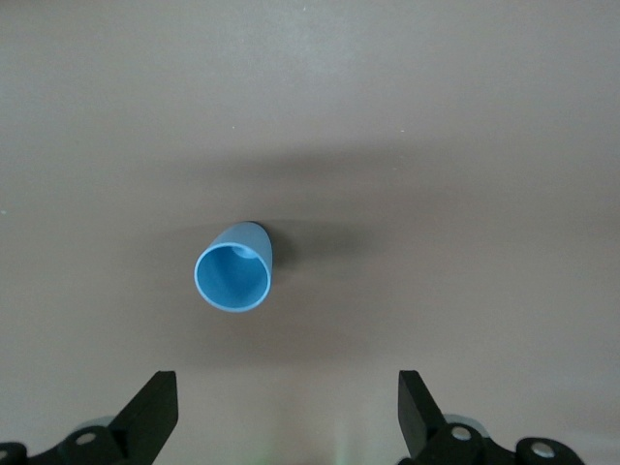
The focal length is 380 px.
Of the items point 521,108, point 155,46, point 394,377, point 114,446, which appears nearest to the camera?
point 114,446

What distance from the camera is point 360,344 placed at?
537mm

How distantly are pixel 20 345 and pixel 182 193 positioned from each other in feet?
1.14

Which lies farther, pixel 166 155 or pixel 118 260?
pixel 118 260

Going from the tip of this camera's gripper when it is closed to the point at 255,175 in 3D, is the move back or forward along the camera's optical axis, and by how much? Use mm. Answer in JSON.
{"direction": "forward", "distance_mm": 276}

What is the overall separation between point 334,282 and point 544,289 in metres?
0.28

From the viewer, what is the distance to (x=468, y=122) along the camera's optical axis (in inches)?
16.42

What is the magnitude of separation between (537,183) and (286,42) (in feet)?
1.09

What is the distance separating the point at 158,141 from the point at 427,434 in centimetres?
41.1

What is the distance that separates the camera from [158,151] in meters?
0.43

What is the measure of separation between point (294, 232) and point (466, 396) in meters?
0.38

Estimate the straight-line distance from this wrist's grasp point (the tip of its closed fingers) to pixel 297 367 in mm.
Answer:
412

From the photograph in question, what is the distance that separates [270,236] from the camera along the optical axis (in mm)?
472

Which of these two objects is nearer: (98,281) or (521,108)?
(521,108)

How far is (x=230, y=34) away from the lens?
0.38m

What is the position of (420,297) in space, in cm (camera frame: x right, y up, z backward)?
(14.6, -8.3, -50.7)

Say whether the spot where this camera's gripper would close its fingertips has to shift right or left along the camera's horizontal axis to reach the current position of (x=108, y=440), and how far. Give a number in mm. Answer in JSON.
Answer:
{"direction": "left", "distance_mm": 47}

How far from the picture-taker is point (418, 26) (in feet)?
1.24

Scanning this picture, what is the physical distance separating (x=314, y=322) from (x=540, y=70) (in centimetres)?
40.1

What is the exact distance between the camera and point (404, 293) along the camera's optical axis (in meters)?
0.50

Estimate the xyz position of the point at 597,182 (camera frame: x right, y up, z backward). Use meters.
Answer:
(0.340, 0.065, -0.445)

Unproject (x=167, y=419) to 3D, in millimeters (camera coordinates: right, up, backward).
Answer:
(-55, -69, -141)

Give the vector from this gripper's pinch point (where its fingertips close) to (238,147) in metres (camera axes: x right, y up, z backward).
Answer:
(-0.074, 0.163, -0.262)

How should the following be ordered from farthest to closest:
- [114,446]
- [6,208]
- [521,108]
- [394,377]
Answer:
[394,377] → [6,208] → [521,108] → [114,446]

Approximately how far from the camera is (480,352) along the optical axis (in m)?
0.55

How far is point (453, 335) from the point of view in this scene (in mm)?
533
